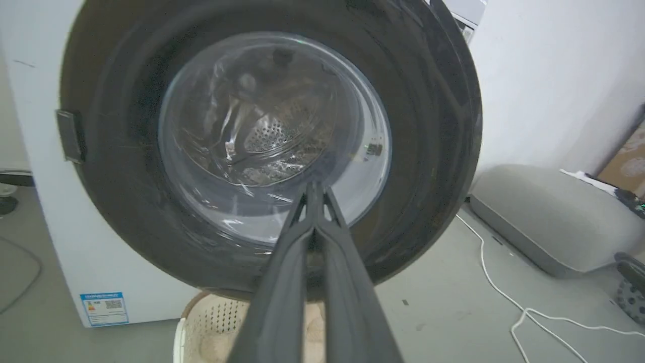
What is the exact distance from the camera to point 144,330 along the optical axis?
1.706ft

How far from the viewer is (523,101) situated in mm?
1248

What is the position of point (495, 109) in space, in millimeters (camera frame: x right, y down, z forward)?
(890, -343, 1239)

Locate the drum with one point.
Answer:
(271, 134)

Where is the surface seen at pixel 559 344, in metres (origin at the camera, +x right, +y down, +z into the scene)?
(0.804, 0.569, 0.775)

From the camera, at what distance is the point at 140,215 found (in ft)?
1.09

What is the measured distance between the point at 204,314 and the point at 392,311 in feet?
1.75

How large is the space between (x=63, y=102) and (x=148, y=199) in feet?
0.48

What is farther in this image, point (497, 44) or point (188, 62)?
point (497, 44)

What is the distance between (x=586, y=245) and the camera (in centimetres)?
101.4

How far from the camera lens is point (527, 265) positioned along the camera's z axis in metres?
1.14

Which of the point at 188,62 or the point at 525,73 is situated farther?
the point at 525,73

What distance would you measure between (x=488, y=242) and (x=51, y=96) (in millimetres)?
1572

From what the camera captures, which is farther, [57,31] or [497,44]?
[497,44]

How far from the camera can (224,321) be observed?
526 millimetres

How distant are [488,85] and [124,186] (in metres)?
1.42

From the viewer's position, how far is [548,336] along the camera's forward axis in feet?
2.63

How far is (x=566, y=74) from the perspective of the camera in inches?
48.08
